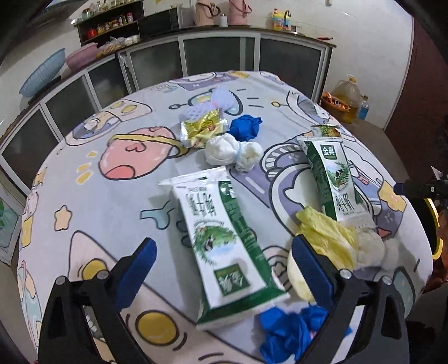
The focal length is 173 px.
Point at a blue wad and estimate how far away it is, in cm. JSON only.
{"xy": [245, 128], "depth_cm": 26.7}
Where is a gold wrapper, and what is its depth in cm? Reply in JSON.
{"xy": [202, 129], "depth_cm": 25.4}
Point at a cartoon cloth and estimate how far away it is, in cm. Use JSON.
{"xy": [112, 196], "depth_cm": 22.2}
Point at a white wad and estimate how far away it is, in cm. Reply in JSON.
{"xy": [232, 151], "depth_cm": 22.4}
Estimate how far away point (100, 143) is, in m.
0.302
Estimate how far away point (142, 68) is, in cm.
115.0
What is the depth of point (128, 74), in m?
1.199
